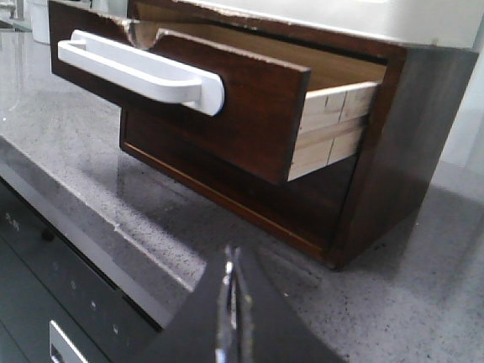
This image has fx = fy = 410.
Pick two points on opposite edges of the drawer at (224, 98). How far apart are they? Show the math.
True size ≈ 27.2 cm
Edge pixels: (60, 60), (361, 131)
Size in the image = √((361 − 60)² + (131 − 60)²) = 309 px
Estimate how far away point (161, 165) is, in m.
0.53
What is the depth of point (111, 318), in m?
0.45
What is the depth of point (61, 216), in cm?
48.5
